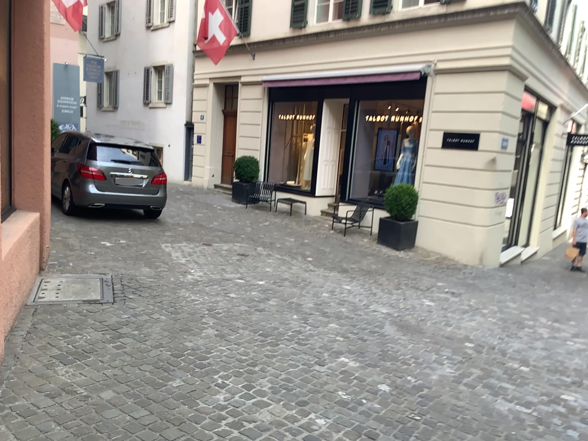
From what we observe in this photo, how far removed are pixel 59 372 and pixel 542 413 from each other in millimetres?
3136

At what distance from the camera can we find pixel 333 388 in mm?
3201

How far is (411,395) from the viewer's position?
328cm

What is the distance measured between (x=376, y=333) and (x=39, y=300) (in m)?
2.97

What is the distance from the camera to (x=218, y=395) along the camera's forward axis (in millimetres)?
2895

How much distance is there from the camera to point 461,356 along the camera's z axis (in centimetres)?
429

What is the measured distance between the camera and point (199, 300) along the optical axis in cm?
473

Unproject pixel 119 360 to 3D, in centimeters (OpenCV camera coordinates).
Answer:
(-111, 91, 320)

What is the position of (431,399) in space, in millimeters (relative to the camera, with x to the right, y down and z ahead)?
(949, 1191, 3260)

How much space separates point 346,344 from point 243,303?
122 cm

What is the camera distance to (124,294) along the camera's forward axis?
4621mm

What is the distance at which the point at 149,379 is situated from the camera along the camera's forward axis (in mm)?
2988

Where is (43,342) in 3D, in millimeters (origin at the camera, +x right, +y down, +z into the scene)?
(-1650, 816, 3289)

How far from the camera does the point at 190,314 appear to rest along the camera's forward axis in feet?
14.1

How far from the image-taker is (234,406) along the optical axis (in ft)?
9.12
